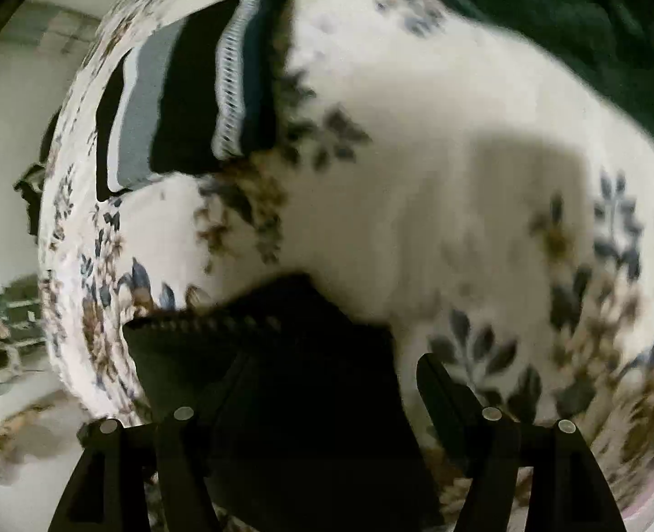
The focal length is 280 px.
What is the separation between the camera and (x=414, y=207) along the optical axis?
19.5 cm

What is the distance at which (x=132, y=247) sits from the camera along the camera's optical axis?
30.4 cm

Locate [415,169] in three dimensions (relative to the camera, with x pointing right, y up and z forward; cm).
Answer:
(6.4, 7.2, 19.3)

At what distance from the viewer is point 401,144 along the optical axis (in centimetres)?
19.4

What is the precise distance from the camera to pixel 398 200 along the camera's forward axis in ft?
0.65

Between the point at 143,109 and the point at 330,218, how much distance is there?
26.2 centimetres

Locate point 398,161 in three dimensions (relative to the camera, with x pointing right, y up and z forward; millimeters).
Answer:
(52, 78, 196)

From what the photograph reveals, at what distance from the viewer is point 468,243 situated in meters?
0.18

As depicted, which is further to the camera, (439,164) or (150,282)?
(150,282)

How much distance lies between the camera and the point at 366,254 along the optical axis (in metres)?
0.21

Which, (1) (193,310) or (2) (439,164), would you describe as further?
(1) (193,310)

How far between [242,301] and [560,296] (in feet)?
0.87

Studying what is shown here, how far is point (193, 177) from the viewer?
0.26 metres

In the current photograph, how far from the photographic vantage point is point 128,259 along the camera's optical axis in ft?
1.02

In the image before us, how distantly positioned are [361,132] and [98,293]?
1.490 feet

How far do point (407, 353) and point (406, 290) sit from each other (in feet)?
0.16

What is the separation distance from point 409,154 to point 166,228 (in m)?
0.26

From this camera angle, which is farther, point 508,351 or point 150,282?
point 150,282

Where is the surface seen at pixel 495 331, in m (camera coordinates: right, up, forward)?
(0.126, -0.047, 0.180)

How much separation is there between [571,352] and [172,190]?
1.373 ft

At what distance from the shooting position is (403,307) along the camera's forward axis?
20.2cm
